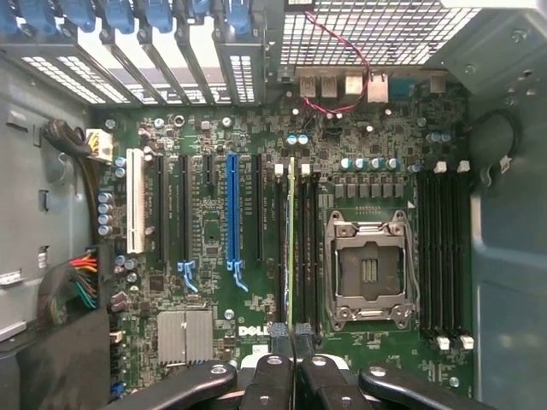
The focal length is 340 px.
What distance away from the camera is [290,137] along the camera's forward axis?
285 millimetres

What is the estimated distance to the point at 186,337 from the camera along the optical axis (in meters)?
0.28

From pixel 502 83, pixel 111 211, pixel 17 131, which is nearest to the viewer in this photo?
pixel 17 131

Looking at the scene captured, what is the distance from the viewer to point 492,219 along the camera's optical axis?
0.889 ft

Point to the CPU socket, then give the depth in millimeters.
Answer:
[367, 268], 288 millimeters

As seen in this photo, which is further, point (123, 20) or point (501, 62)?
point (501, 62)

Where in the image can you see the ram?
[292, 248]

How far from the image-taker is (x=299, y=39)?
21.7 centimetres

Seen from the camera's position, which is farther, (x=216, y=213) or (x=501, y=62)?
(x=216, y=213)

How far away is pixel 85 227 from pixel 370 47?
10.26 inches

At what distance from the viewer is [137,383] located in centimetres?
28.4

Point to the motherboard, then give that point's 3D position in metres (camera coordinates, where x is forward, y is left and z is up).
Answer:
[214, 239], at (0.289, 0.050, -0.026)

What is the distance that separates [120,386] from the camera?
0.28 metres

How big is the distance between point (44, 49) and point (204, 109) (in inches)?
4.95

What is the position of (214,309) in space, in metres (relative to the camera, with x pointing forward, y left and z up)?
(0.287, 0.049, -0.086)

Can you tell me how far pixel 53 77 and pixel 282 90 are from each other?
16.8cm

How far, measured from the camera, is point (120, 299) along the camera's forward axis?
0.917 feet

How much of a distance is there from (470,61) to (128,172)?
26.5 cm

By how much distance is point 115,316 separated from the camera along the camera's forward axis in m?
0.28

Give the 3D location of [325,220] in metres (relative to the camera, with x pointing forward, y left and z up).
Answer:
(0.288, -0.045, -0.010)
